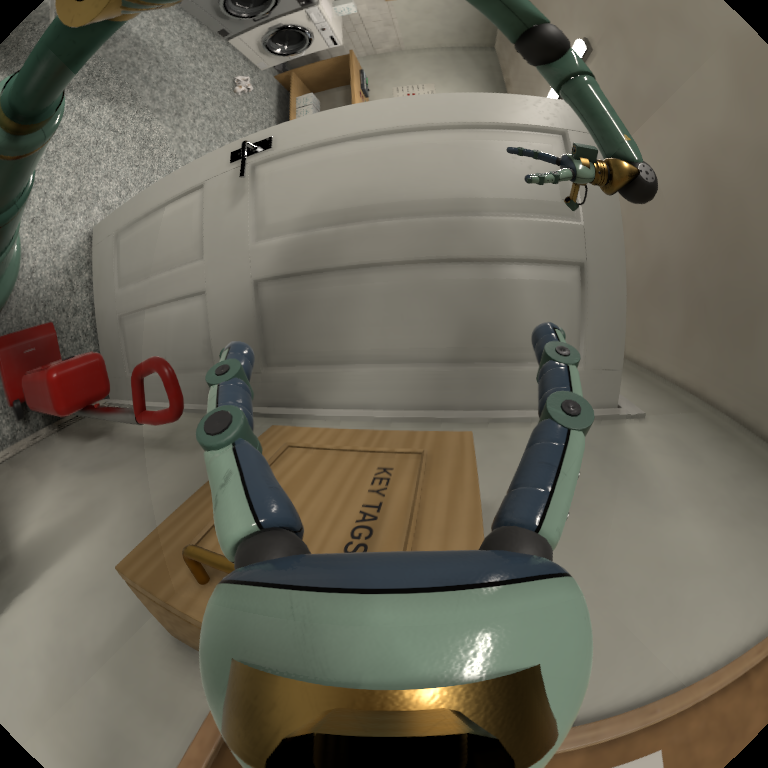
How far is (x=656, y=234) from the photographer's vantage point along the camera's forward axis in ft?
2.519

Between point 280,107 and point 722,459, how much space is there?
4.032 metres

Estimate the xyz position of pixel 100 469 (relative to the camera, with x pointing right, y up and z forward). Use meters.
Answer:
(-0.693, -0.209, 0.508)

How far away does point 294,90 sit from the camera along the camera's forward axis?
2.031m

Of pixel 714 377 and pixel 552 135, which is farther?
pixel 714 377

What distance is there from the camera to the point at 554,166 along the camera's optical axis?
0.538 meters

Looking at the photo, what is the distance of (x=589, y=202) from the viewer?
0.542 metres

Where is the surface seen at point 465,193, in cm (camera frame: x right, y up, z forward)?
(19.0, 44.4, 60.9)

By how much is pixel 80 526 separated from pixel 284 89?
4024 mm

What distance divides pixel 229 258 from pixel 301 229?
239 mm

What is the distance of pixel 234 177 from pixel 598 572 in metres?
1.164

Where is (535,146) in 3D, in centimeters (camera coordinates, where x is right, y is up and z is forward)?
(37.0, 58.0, 53.3)

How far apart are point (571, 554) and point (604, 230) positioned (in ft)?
2.326

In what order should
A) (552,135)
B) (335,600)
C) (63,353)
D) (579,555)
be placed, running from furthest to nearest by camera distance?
(63,353) → (552,135) → (579,555) → (335,600)

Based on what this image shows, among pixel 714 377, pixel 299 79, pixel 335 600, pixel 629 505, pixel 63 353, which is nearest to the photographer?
pixel 335 600

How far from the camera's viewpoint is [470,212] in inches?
24.70

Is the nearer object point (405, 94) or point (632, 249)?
point (632, 249)

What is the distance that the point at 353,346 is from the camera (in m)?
0.766

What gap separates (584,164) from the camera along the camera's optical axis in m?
0.251

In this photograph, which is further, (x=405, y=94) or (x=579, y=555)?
(x=405, y=94)

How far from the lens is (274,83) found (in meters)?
1.984

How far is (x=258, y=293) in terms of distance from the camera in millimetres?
786

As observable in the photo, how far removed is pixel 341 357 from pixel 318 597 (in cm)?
77.0
